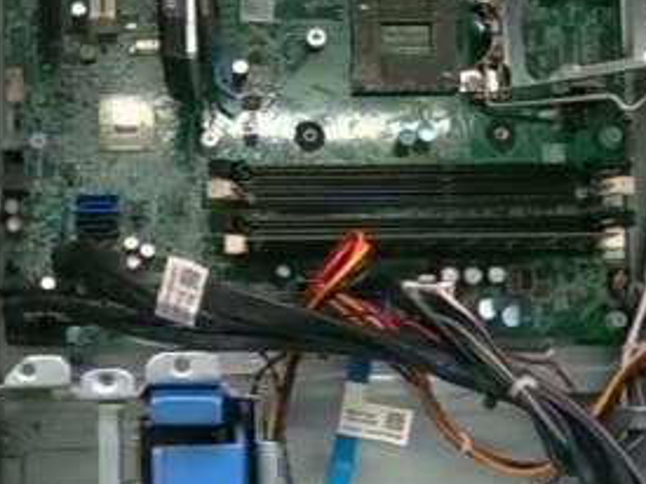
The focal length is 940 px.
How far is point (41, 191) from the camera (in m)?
0.359
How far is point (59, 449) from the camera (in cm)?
37.3
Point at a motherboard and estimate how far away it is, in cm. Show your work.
Location: (299, 24)
Opposite edges: (4, 66), (626, 70)
Apparent size = √((626 - 4)² + (70 - 66)²) = 622 px
Physical size ≈ 23.5 cm
Distance = focal length · physical size / apparent size = 940 · 23.5 / 622 = 35.5 cm
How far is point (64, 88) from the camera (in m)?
0.361
